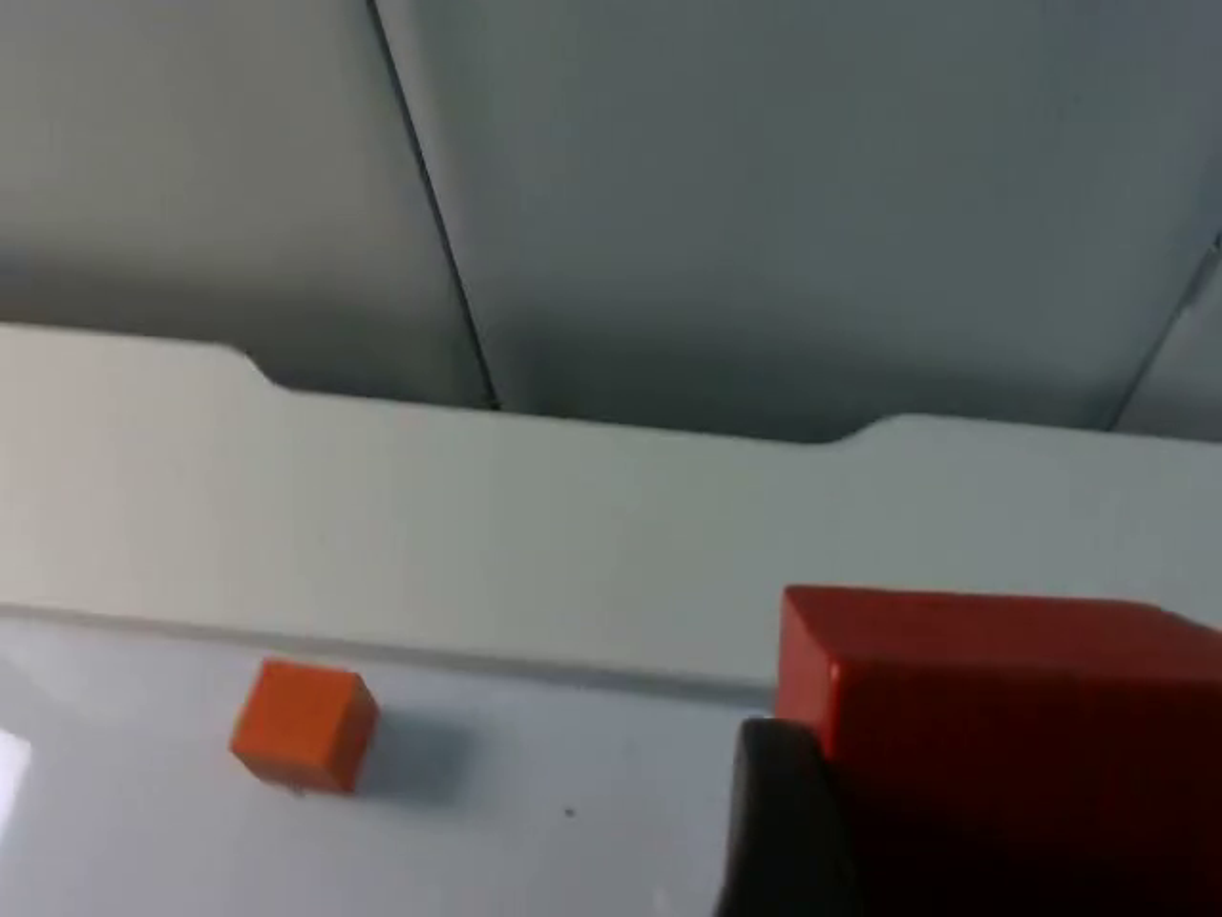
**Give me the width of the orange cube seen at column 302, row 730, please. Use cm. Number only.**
6.3

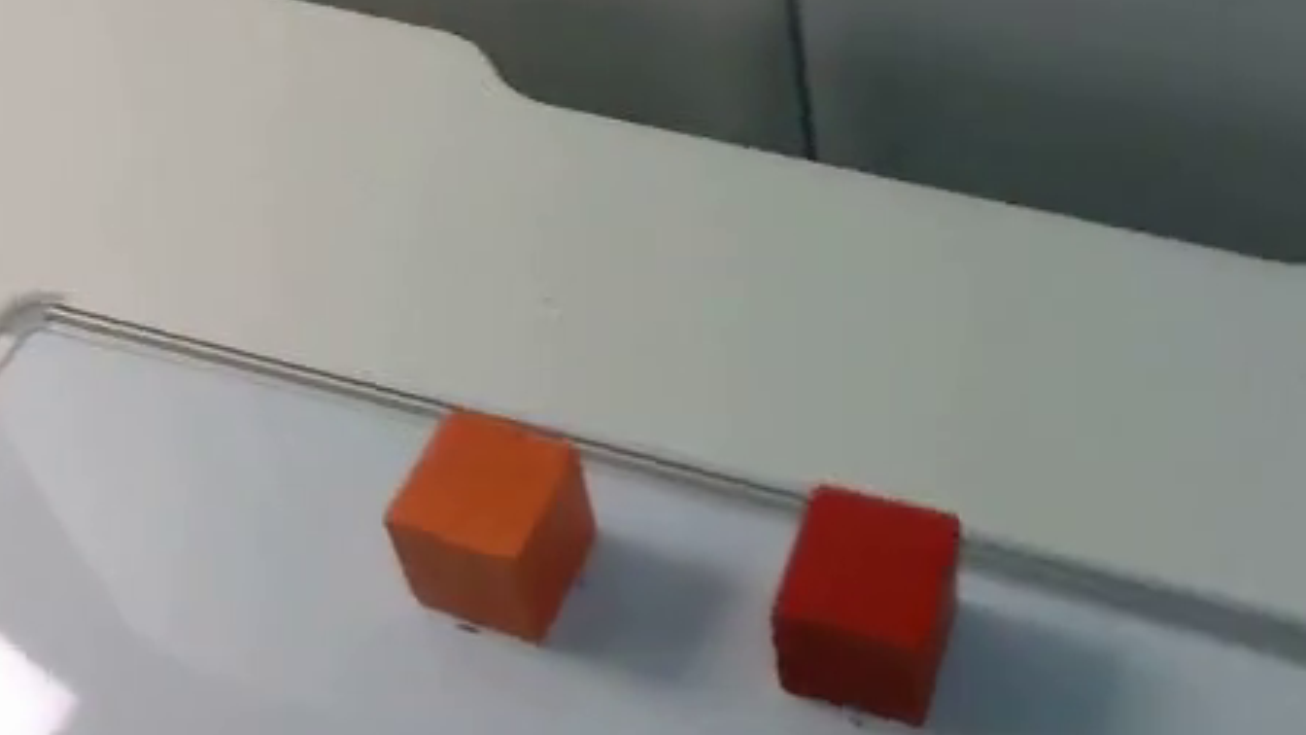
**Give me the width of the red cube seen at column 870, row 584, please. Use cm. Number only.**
5.2

